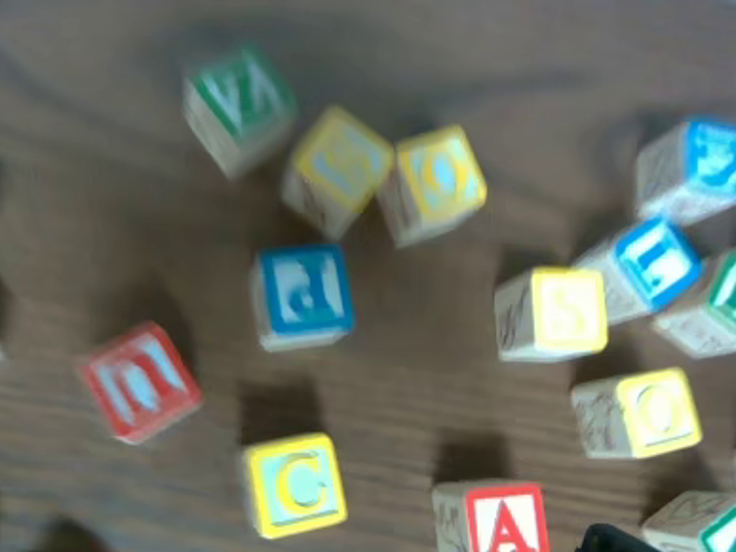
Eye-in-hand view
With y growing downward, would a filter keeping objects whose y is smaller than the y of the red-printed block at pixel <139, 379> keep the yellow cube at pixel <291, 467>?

No.

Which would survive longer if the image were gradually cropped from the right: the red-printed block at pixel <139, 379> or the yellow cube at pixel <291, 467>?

The red-printed block.

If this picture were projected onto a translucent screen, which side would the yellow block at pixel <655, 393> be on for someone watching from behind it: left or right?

Left.

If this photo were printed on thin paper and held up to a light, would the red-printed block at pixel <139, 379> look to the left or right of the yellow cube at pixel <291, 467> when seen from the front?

Left.

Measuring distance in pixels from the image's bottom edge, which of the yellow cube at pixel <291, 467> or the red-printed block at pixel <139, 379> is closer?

The yellow cube.

